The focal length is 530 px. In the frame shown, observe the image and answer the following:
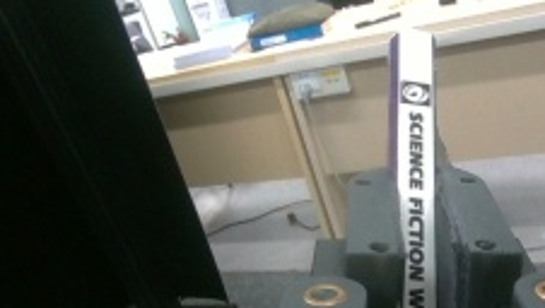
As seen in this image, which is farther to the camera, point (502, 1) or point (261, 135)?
point (261, 135)

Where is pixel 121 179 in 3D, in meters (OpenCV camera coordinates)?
(-0.374, 0.066, 1.419)

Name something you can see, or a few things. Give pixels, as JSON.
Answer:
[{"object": "thin magazine", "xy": [413, 246]}]

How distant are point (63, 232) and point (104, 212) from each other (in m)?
0.158

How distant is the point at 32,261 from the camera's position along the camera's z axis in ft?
4.745

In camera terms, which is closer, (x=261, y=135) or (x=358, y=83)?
(x=358, y=83)

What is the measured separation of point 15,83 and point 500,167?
165.2 cm

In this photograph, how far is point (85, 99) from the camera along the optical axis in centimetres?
134.7

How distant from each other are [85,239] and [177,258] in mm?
277

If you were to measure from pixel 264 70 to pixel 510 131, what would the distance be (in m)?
0.708

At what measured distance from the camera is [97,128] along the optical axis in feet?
4.497

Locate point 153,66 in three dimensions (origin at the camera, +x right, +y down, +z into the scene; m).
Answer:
(-0.390, -0.295, 1.879)

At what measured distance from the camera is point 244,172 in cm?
176.7

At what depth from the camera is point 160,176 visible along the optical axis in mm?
1392

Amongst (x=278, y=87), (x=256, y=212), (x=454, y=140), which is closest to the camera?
(x=454, y=140)

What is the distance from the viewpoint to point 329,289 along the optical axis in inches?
2.73

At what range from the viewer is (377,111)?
145.8cm

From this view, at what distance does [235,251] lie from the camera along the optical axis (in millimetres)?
2070
